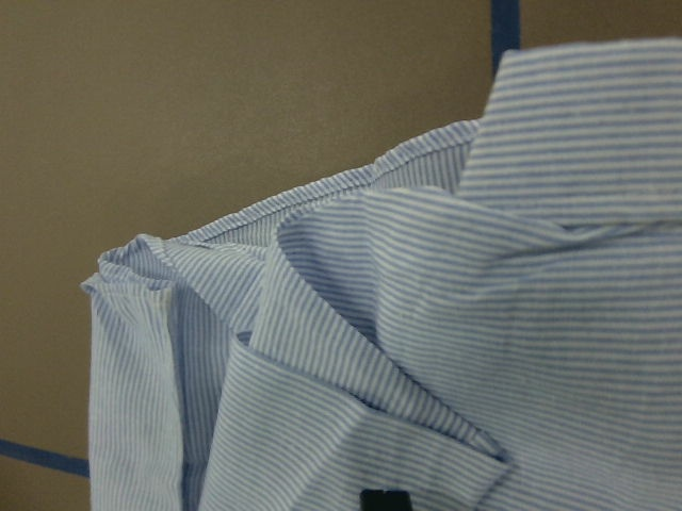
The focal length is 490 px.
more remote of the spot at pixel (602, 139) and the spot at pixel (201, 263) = spot at pixel (201, 263)
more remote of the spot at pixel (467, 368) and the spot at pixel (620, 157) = spot at pixel (467, 368)
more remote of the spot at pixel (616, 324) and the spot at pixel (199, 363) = spot at pixel (199, 363)
